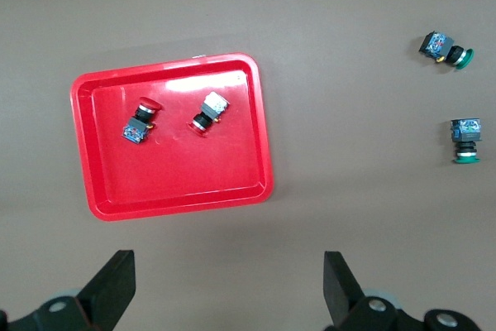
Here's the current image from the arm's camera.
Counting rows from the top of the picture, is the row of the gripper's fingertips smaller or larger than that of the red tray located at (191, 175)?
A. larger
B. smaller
A
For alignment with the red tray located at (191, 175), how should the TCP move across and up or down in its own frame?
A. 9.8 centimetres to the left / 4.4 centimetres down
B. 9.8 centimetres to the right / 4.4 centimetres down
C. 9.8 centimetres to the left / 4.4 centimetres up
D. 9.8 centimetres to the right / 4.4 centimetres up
A
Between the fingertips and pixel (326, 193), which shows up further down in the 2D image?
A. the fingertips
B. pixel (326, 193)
A
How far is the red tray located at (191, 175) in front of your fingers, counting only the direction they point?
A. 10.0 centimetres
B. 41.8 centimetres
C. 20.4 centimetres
B
